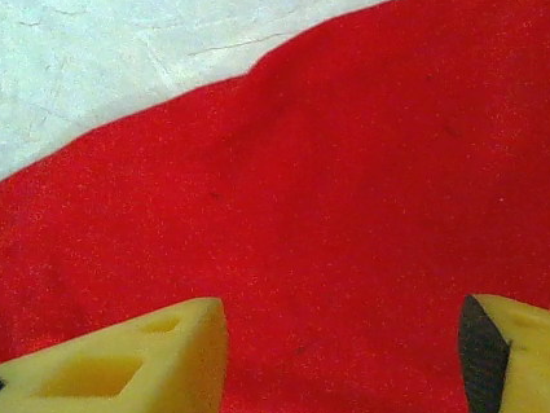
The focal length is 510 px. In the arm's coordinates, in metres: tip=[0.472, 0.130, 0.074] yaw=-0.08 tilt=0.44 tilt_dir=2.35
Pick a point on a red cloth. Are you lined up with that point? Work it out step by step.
Red cloth: at (526, 130)
Going straight down, the gripper lands at: (408, 220)
Error right in the picture ≈ 0.030 m
Error up in the picture ≈ 0.028 m
Picture right, in the arm's axes = (cos(yaw), sin(yaw)) = (cos(-0.08), sin(-0.08)) = (0.997, -0.080)
Picture up, in the arm's axes = (-sin(yaw), cos(yaw)) = (0.080, 0.997)
Move = error right × picture right + error up × picture up = 0.030 × (0.997, -0.080) + 0.028 × (0.080, 0.997) = (0.032, 0.026) m
New position = tip + move = (0.472, 0.130) + (0.032, 0.026) = (0.504, 0.156) m
Length of the move = √(0.032² + 0.026²) = 0.041 m
Lined up (within 0.02 m)? 0.041 ≥ 0.02, so no
